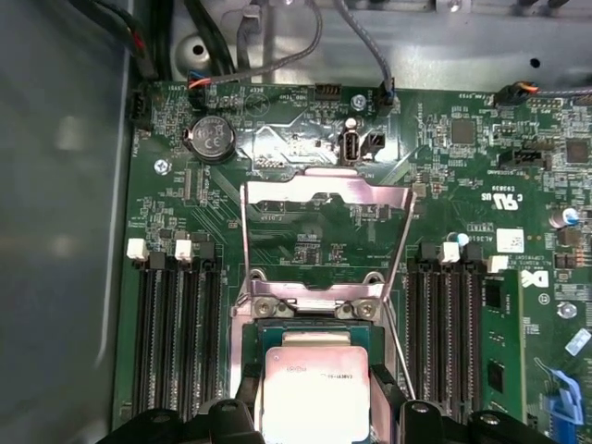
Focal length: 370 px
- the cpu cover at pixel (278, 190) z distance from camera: 12.7 cm.
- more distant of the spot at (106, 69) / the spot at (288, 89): The spot at (288, 89).
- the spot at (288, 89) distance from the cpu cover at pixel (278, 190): 7.8 cm.
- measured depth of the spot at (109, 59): 15.9 cm.
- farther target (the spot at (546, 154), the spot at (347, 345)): The spot at (546, 154).
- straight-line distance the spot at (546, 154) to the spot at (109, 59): 21.1 cm.
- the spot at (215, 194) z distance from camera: 17.6 cm.
